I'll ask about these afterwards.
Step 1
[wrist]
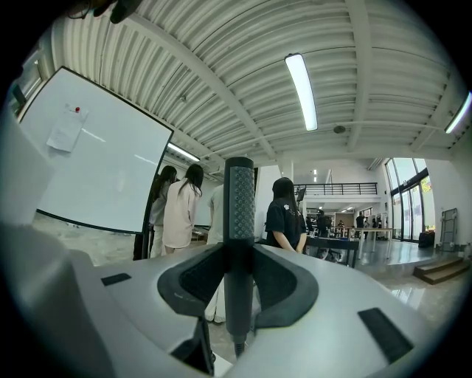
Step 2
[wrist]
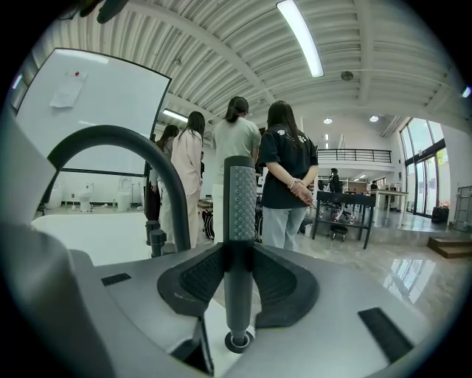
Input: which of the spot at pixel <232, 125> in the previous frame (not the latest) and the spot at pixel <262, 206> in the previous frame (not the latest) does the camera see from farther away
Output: spot at pixel <262, 206> in the previous frame (not the latest)
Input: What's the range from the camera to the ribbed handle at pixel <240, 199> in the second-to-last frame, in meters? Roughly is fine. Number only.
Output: 0.1
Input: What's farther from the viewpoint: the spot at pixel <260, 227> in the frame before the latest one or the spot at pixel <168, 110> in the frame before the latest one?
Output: spot at pixel <260, 227> in the frame before the latest one
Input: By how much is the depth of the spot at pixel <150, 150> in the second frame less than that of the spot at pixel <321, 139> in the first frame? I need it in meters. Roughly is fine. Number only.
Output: 1.8
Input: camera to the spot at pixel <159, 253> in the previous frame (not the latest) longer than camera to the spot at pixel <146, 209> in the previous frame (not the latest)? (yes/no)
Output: Yes
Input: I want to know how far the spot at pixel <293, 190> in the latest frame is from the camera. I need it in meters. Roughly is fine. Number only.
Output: 0.6
